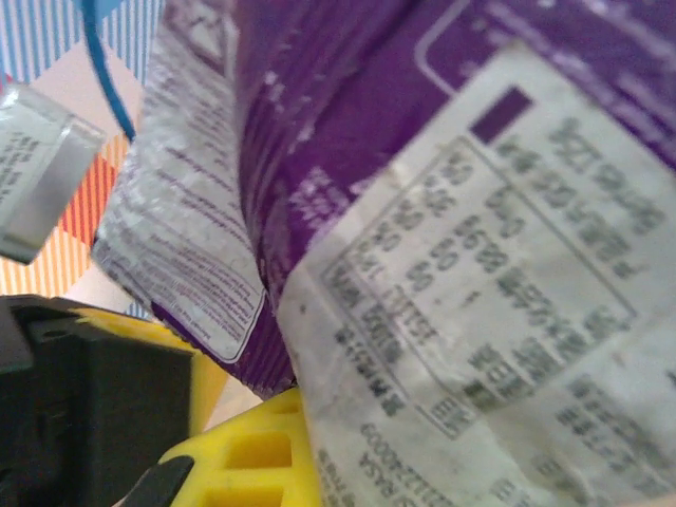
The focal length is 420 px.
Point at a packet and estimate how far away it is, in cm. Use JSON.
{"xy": [454, 166], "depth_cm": 5.0}
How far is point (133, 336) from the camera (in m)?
0.135
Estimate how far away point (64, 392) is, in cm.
12.1
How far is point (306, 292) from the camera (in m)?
0.061
